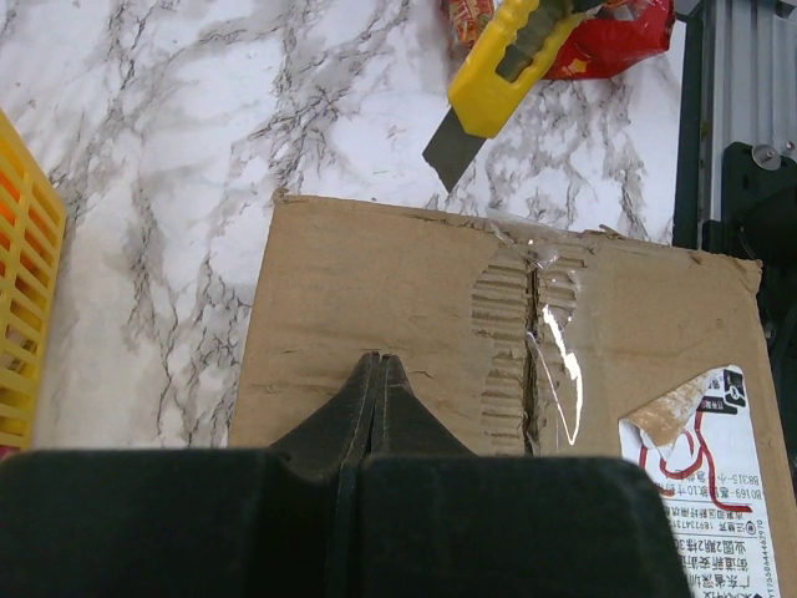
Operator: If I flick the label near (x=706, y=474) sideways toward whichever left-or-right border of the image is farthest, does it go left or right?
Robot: left
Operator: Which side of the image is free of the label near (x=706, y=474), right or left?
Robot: left
